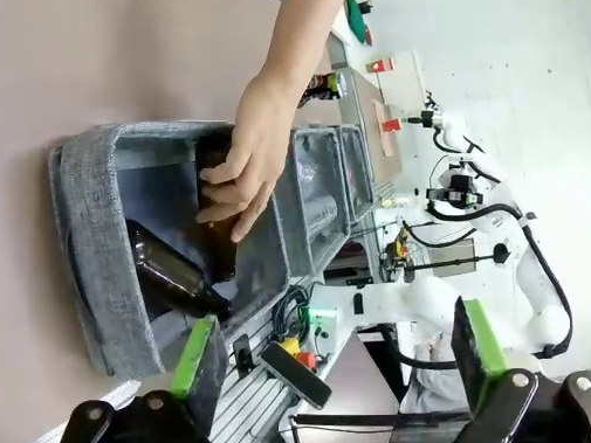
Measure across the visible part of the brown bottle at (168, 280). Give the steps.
Real size ≈ 5.1 cm
Edges: (156, 298), (185, 257)
Size in the image = √((185 - 156)² + (298 - 257)²) = 50 px
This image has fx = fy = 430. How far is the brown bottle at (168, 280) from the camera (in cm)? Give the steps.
Depth = focal length × real size / size in the image = 430 × 5.1 / 50 = 43.9 cm
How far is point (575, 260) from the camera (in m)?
3.081
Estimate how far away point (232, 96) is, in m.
0.672
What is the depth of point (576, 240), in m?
3.062
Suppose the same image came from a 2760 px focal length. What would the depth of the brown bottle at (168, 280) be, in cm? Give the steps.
Depth = focal length × real size / size in the image = 2760 × 5.1 / 50 = 281.5 cm
